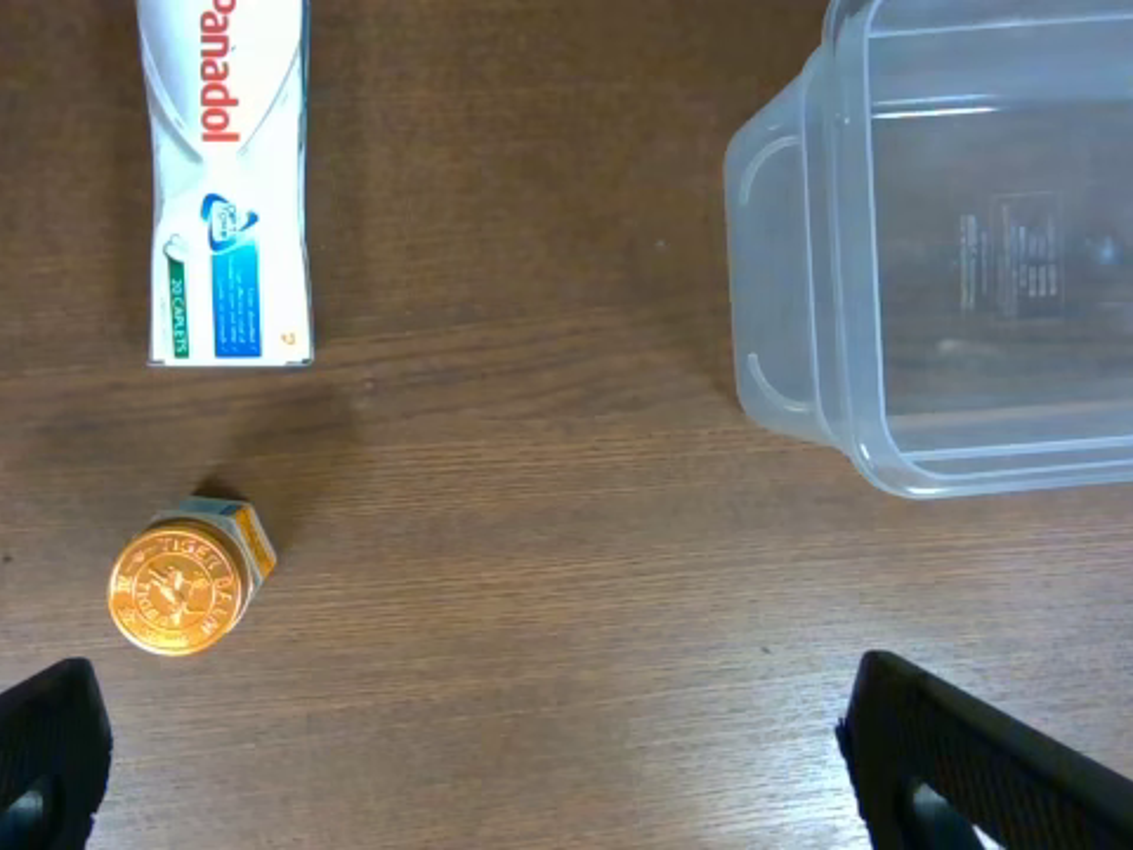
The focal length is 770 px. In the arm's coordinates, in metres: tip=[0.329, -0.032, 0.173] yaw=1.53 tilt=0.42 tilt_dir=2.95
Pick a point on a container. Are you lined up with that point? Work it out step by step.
Container: pixel (983, 175)
Spot straight below the gripper: (446, 500)
Gap right in the image ≈ 0.202 m
Gap up in the image ≈ 0.123 m
Image right, in the arm's axes = (cos(yaw), sin(yaw)) = (cos(1.53), sin(1.53)) = (0.041, 0.999)
Image up, in the arm's axes = (-sin(yaw), cos(yaw)) = (-0.999, 0.041)
Move = gap right · image right + gap up · image up = 0.202 · (0.041, 0.999) + 0.123 · (-0.999, 0.041) = (-0.115, 0.207) m
Target = tip + move = (0.329, -0.032) + (-0.115, 0.207) = (0.214, 0.175) m
Length of the move = √((-0.115)² + 0.207²) = 0.237 m
Lined up (within 0.02 m)? 0.237 ≥ 0.02, so no
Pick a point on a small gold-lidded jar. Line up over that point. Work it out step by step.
Small gold-lidded jar: pixel (194, 565)
Spot straight below the gripper: (446, 500)
Gap right in the image ≈ -0.074 m
Gap up in the image ≈ -0.012 m
Image right, in the arm's axes = (cos(yaw), sin(yaw)) = (cos(1.53), sin(1.53)) = (0.041, 0.999)
Image up, in the arm's axes = (-sin(yaw), cos(yaw)) = (-0.999, 0.041)
Move = gap right · image right + gap up · image up = -0.074 · (0.041, 0.999) + (-0.012) · (-0.999, 0.041) = (0.009, -0.074) m
Target = tip + move = (0.329, -0.032) + (0.009, -0.074) = (0.338, -0.106) m
Length of the move = √(0.009² + (-0.074)²) = 0.075 m
Lined up before moving (within 0.02 m)? 0.075 ≥ 0.02, so no
